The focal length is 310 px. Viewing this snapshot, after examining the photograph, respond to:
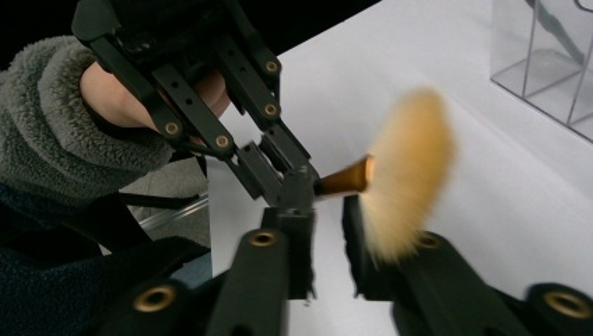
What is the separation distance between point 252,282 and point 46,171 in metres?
0.246

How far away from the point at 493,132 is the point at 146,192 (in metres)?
1.584

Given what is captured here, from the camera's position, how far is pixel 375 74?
357 mm

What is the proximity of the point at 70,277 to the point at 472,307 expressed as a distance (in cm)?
39.4

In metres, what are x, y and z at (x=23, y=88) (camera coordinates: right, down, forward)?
(-0.180, -0.052, 0.199)

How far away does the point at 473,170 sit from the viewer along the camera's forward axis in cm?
23.0

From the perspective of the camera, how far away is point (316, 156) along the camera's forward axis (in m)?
0.311

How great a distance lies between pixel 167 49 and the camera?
14.3cm

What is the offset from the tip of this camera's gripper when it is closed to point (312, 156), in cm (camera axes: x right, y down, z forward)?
(0.8, -1.9, 20.1)

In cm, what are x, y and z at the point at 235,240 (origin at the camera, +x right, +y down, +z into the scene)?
(-5.7, 6.8, 28.4)

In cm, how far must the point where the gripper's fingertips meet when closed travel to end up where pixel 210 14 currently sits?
10.2

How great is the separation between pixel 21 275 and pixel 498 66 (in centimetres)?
49.0

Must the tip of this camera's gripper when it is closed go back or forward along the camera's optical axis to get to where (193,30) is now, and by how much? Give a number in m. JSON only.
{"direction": "forward", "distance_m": 0.034}

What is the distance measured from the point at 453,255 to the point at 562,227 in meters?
0.169

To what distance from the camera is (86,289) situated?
1.077 ft

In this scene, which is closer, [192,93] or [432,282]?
[432,282]

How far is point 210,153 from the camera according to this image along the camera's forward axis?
14.5cm

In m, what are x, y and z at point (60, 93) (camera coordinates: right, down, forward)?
(-0.154, -0.049, 0.197)

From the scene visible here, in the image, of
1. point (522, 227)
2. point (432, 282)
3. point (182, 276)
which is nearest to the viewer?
point (432, 282)

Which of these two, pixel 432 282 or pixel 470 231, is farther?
pixel 470 231

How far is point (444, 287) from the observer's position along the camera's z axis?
6.0cm

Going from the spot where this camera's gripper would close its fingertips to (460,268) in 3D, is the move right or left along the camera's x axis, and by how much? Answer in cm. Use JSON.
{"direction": "right", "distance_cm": 2.7}

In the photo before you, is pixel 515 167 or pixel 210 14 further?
pixel 515 167

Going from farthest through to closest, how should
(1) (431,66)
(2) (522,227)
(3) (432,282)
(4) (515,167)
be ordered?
1. (1) (431,66)
2. (4) (515,167)
3. (2) (522,227)
4. (3) (432,282)

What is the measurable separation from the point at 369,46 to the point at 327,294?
31.9 cm

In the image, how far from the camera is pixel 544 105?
229 millimetres

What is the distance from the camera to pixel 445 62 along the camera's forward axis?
1.051 feet
